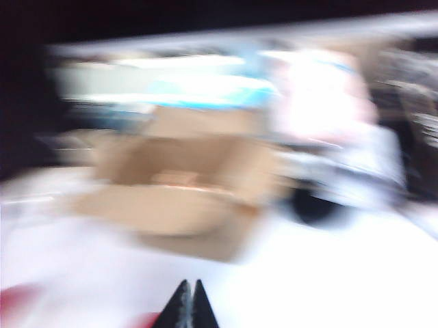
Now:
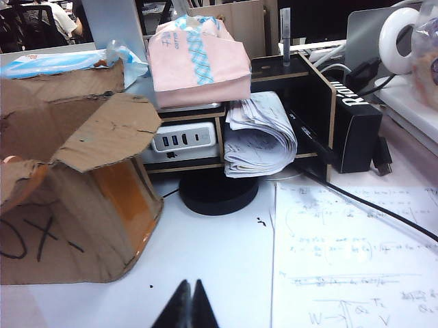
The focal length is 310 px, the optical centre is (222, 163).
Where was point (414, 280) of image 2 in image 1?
out of view
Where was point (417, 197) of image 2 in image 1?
out of view
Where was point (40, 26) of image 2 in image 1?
out of view
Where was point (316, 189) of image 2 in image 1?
[389, 214]
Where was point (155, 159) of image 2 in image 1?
hidden
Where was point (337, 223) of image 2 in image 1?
[403, 248]
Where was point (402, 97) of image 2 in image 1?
out of view
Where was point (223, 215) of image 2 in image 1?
[307, 225]
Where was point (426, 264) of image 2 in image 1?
out of view
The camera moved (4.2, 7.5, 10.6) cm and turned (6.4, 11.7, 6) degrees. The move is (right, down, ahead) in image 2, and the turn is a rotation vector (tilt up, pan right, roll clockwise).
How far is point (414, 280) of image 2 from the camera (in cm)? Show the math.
Same point in image 1: out of view, so can't triangulate
Estimated depth ≈ 26.2 cm
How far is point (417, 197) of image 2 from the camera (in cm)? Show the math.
Same point in image 1: out of view, so can't triangulate
Estimated depth ≈ 35.4 cm
